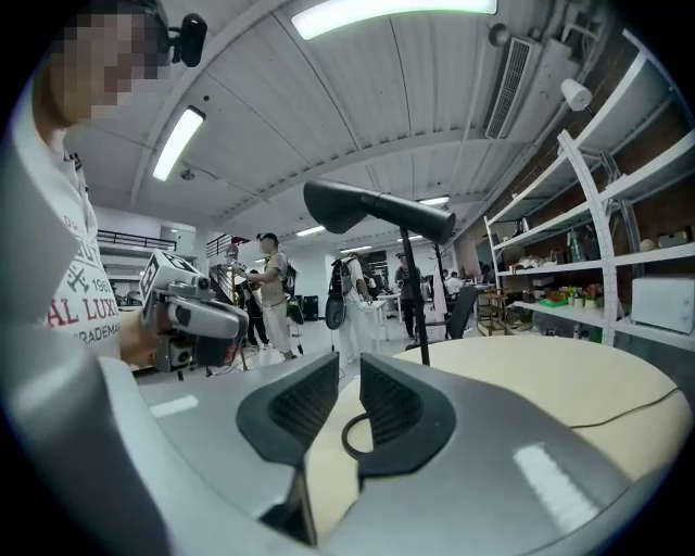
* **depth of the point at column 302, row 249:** 5.18 m
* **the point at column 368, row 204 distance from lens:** 0.25 m
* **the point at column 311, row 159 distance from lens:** 1.97 m
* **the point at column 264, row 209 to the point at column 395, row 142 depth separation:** 1.34 m
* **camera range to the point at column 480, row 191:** 2.87 m
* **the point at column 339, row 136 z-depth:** 1.64 m
